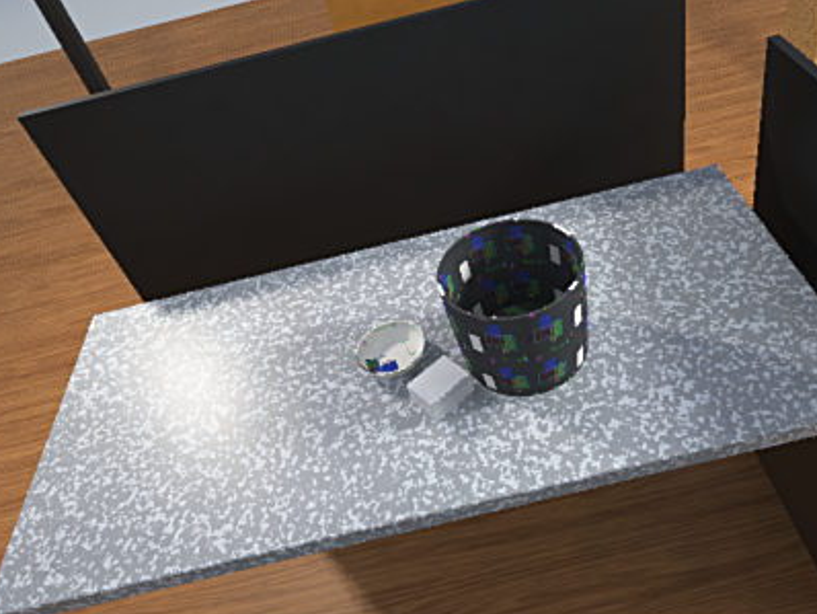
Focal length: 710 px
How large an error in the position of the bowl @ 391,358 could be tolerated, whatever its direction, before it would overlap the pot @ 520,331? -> 6 centimeters.
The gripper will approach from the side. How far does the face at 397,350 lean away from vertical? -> 88°.
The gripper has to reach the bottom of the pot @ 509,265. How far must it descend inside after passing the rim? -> 16 centimeters.
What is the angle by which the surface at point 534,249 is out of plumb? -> 2°.
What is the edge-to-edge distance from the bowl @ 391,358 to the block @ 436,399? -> 3 centimeters.
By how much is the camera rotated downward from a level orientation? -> 43°.
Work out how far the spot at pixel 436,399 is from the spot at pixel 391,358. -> 15 centimeters.
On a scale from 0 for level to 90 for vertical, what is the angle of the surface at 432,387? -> 1°.
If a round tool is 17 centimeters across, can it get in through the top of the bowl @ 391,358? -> Nope.
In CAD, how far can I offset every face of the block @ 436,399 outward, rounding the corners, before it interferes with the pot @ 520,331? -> 1 centimeter.
